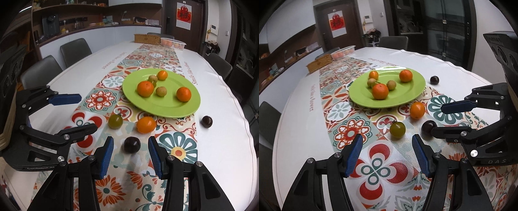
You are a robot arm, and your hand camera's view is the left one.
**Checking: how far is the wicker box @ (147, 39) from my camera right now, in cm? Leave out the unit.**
78.3

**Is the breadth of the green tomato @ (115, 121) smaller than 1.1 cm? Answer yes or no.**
No.

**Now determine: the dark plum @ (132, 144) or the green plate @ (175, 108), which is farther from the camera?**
green plate

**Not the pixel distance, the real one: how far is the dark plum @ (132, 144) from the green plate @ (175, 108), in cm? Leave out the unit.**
12.6

